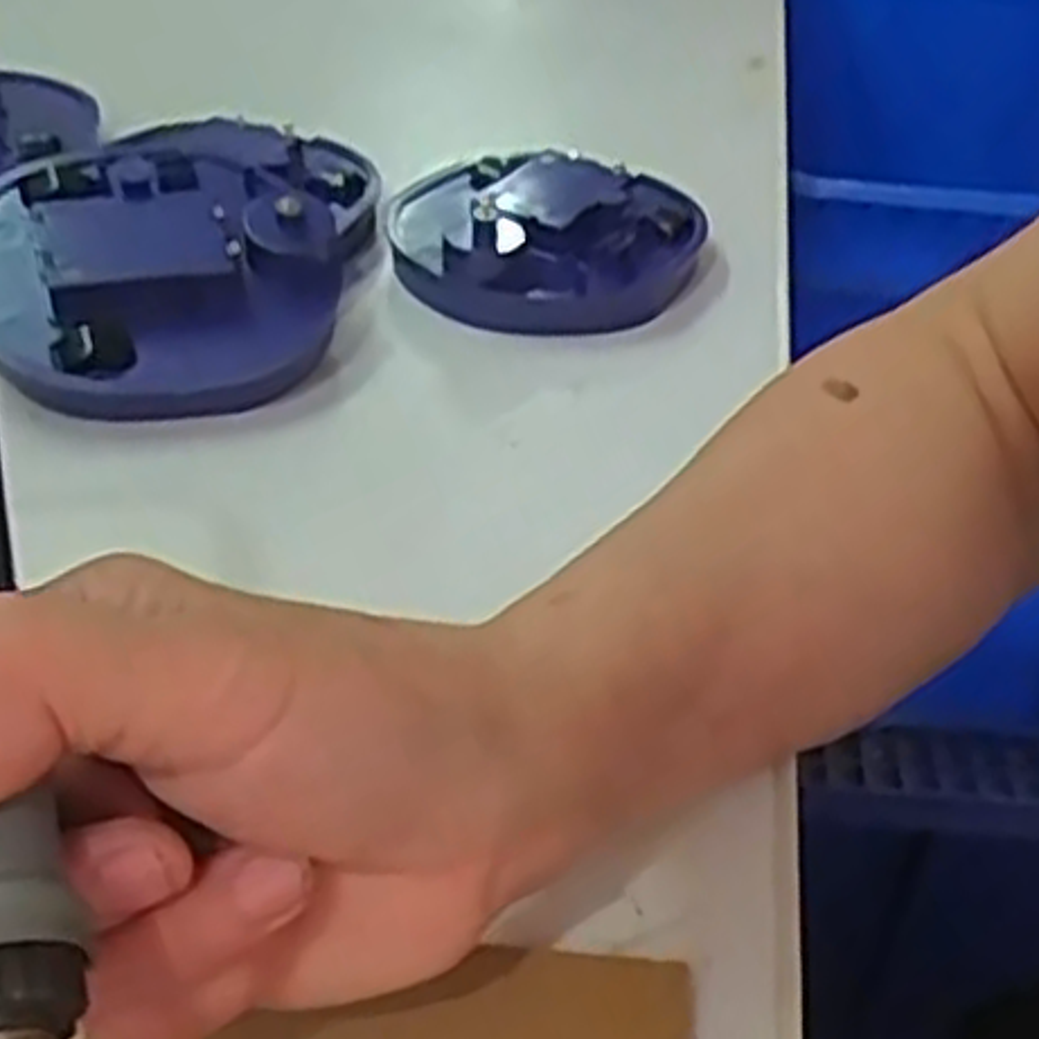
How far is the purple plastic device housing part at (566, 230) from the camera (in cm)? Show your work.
Endpoints: (386, 232), (707, 232)
Real size ≈ 11.3 cm
Size in the image = 707 − 386 = 321 px
Focal length ≈ 1430 px
Depth = focal length × real size / size in the image = 1430 × 11.3 / 321 = 50.3 cm
